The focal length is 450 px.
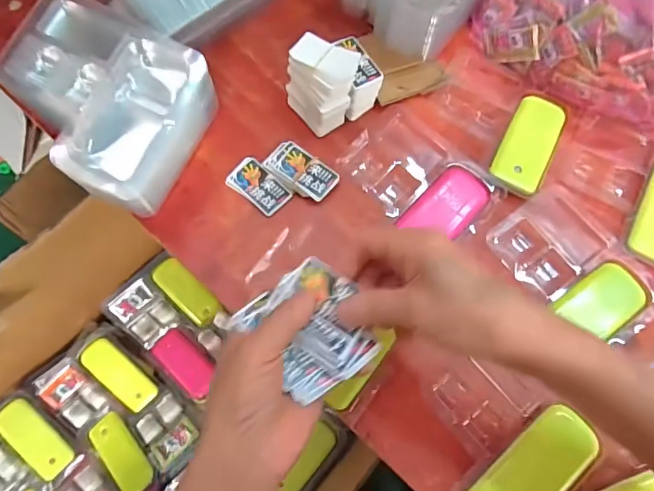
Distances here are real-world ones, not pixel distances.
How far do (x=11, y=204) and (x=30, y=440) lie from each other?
0.724 metres

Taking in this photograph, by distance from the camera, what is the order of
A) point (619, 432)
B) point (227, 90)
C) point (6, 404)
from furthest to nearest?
point (6, 404), point (227, 90), point (619, 432)

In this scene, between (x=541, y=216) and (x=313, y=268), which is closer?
(x=313, y=268)

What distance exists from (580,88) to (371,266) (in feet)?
0.938

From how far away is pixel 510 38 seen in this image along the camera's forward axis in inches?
16.93

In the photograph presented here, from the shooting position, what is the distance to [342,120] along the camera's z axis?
42.2 centimetres

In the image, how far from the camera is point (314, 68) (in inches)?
14.51

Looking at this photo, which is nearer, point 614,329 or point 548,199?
point 614,329

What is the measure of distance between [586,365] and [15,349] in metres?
0.596

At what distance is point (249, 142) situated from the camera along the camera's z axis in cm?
42.2

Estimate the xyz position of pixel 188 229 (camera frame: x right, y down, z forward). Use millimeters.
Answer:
(-117, -14, 380)

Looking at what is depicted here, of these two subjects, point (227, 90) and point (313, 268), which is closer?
point (313, 268)

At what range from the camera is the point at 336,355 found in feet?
0.876

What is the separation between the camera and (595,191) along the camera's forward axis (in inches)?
15.93

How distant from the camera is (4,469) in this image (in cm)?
55.3

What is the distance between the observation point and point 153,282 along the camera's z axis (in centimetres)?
61.4

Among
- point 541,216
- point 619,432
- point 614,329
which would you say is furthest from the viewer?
point 541,216

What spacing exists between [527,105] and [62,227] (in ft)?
1.596

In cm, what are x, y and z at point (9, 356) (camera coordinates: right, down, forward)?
(-37.6, 13.1, 53.2)

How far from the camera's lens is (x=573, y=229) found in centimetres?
38.2

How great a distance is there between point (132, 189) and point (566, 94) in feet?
1.298

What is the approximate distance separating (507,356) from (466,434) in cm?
13.2

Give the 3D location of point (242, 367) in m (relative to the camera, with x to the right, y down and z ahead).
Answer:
(-0.045, 0.065, 0.239)
